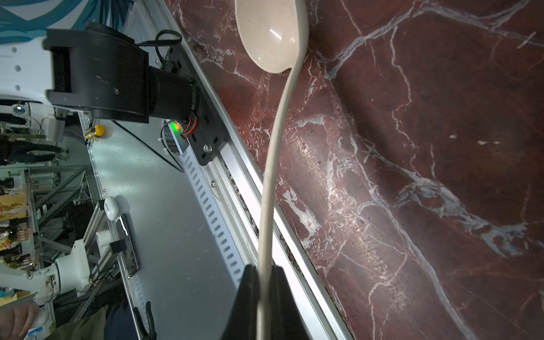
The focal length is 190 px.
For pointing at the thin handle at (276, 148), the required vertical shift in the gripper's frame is up.
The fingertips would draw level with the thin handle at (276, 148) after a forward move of 4.3 cm.
